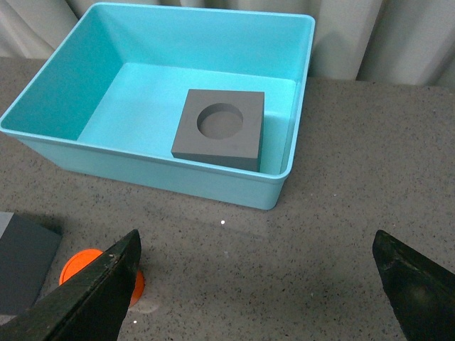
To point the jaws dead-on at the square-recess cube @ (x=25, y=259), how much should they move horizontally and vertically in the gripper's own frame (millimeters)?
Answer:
Left by 220 mm, then down by 155 mm.
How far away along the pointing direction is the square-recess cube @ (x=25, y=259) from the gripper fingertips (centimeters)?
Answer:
13.2 cm.
